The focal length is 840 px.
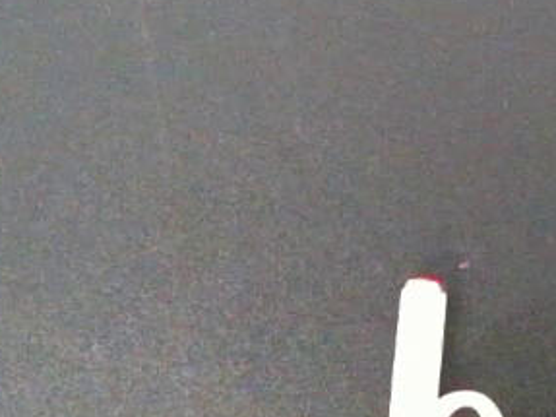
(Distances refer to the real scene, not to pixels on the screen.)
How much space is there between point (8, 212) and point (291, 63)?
1.90 inches

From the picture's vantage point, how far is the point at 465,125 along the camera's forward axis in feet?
0.387

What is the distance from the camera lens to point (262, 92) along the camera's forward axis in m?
0.128

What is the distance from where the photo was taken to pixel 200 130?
130 millimetres

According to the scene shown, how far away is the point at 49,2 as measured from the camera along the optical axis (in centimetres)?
14.1

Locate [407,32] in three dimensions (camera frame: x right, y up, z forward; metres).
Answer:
(0.019, 0.025, 0.123)

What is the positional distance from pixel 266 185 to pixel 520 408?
0.048m

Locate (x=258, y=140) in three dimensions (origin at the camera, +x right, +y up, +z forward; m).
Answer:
(-0.002, 0.010, 0.127)

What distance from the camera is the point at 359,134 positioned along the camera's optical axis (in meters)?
0.123

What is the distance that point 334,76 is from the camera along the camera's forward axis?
12.5 centimetres

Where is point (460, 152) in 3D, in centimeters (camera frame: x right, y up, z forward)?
(2.6, 0.8, 11.7)

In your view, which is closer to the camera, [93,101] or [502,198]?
[502,198]

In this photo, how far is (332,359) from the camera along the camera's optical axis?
0.389 ft

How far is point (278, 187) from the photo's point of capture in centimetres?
12.5

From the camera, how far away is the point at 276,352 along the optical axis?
0.121 metres

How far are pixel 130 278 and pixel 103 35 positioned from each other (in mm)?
37

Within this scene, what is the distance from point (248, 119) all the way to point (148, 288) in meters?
0.029

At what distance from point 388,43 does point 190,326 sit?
5.0 cm

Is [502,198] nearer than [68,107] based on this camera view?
Yes
